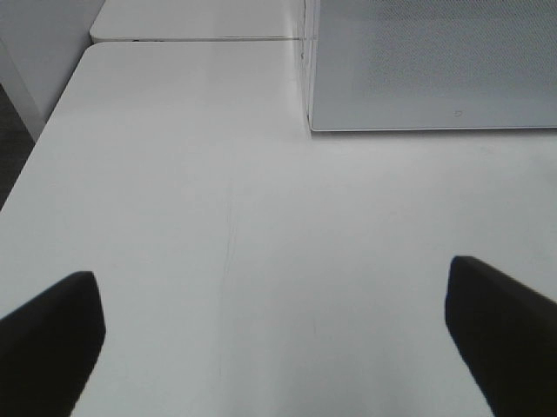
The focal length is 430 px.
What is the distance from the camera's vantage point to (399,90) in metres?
0.503

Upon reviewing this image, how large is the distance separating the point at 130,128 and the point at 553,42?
51.1cm

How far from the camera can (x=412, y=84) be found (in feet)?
1.631

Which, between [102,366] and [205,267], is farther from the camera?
[205,267]

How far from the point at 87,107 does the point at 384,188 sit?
428 millimetres

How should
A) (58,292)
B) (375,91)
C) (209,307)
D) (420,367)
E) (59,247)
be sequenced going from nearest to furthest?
(58,292), (420,367), (209,307), (59,247), (375,91)

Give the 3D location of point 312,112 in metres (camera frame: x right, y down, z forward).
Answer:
(0.044, -0.095, 0.526)

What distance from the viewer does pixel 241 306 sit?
1.308 ft

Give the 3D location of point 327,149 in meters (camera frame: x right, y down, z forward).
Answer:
(0.064, -0.051, 0.544)

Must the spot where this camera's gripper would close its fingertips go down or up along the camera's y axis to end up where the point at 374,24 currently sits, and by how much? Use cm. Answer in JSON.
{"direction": "up", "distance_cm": 20.0}

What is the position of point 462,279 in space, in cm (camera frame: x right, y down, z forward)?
(4.8, 2.3, 11.2)

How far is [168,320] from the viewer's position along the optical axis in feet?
1.283

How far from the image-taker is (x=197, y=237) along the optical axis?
1.491 feet

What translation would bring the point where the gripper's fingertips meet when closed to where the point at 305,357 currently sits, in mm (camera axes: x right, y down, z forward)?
(24, 111, 244)

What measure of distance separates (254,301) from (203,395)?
90 mm

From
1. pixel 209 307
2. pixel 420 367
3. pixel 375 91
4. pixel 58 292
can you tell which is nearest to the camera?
pixel 58 292

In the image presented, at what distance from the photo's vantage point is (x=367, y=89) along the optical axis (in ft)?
1.635

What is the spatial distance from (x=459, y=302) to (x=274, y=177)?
0.404 m

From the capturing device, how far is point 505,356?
9.6cm

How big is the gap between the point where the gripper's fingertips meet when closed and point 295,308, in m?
0.287

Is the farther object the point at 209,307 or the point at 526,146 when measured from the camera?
the point at 526,146

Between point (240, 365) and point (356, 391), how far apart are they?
0.096m

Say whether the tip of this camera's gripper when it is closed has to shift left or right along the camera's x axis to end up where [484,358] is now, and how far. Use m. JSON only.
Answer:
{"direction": "right", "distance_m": 0.050}

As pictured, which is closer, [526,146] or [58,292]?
[58,292]

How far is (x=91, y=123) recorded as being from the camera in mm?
591

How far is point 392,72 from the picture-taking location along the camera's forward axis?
0.482 metres

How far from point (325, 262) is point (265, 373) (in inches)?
4.80
